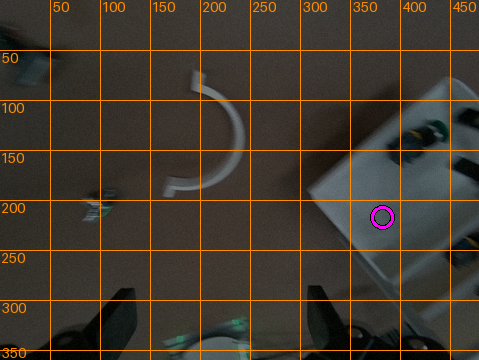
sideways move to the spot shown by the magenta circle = right by 25.9 cm
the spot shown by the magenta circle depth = 51.3 cm
